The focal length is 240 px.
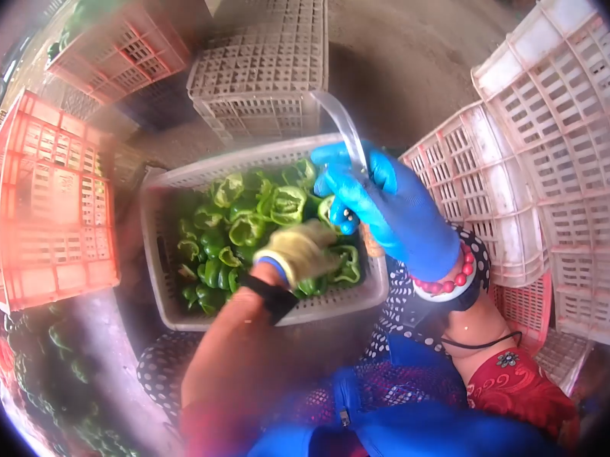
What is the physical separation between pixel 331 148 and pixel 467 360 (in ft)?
1.06

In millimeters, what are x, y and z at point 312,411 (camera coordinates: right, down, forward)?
(9, 216, 214)

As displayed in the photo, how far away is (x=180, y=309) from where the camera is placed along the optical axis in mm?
482

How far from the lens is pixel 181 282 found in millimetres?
503

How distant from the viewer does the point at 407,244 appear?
16.4 centimetres

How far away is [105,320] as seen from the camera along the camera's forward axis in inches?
14.36

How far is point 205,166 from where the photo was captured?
450mm

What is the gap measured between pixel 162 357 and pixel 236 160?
1.328 feet

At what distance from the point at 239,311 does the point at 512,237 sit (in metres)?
0.40

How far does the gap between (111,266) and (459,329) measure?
596mm

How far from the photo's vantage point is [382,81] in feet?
2.42

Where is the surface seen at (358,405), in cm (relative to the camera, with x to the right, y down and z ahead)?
(5.7, 19.3, 19.6)

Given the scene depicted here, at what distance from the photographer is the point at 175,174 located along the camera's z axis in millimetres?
451

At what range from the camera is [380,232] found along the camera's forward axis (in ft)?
0.55

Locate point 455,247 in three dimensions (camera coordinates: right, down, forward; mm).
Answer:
(127, 18, 168)

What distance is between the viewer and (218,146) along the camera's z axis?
0.72 m
